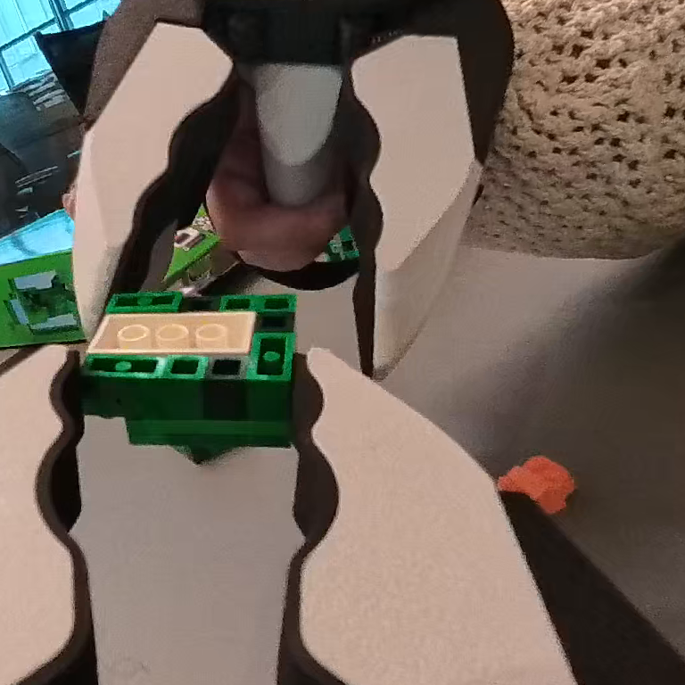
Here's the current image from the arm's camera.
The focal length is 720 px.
<question>From the camera, how far is point column 26, row 215?</question>
<answer>3559 mm</answer>
<question>Work out how far point column 26, row 215 is from point column 666, row 127.</question>
<answer>3775 mm</answer>
<question>Tell me the distance from the viewpoint to point column 666, row 127.</question>
<answer>306 mm</answer>
<question>For point column 112, row 474 and point column 302, row 28, how much farther from the camera is the first?</question>
<answer>142 mm</answer>
<question>From where the camera sits, does point column 647, row 375 lie nearer than point column 44, row 129? Yes or no?</question>
<answer>yes</answer>
